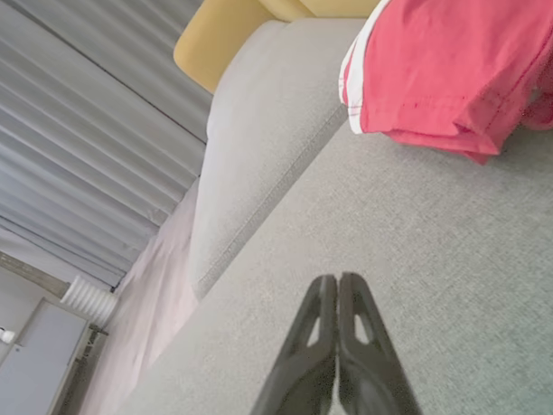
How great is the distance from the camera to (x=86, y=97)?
3.794 meters

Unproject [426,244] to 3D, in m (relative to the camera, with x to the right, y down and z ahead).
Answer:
(0.076, 0.018, 0.217)

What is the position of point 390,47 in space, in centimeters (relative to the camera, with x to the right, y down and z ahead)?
(6.4, -8.8, 25.1)

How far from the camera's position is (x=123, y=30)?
367.5 centimetres

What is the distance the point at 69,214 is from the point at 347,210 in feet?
13.801

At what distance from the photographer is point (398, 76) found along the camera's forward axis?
245mm

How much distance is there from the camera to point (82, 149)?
154.50 inches

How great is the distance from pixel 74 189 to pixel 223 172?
3517mm

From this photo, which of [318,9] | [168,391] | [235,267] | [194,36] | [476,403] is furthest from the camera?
[194,36]

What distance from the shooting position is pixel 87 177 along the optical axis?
13.141 feet

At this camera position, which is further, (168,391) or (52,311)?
(52,311)

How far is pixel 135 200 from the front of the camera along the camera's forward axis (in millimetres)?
4137

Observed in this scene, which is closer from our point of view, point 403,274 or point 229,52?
point 403,274

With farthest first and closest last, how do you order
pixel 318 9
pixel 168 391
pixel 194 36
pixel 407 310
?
1. pixel 194 36
2. pixel 318 9
3. pixel 168 391
4. pixel 407 310

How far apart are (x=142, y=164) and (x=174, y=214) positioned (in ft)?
1.703

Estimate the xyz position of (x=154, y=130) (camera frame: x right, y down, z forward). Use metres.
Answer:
(-1.006, -0.627, 3.951)

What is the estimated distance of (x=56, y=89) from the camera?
374.8 centimetres

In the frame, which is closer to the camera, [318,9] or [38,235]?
[318,9]

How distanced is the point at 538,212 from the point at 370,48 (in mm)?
150

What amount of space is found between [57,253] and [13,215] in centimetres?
46.4

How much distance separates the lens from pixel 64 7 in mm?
3570

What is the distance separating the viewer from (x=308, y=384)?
71 millimetres

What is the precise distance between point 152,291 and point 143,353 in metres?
0.695
